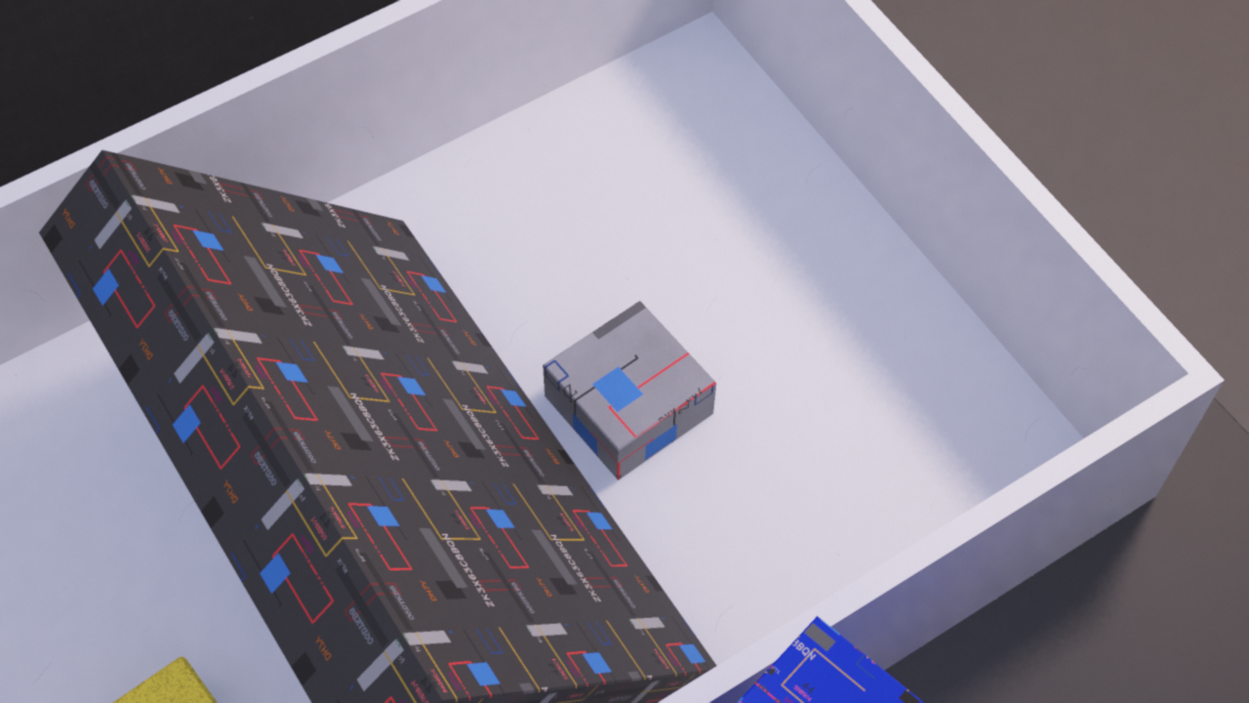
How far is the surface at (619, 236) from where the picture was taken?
1010 mm
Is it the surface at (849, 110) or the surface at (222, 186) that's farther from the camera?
the surface at (849, 110)
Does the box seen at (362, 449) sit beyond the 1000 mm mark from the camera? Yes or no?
no
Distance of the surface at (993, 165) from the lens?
895 mm
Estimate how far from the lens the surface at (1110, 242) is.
2064 mm
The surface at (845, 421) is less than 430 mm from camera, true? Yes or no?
no
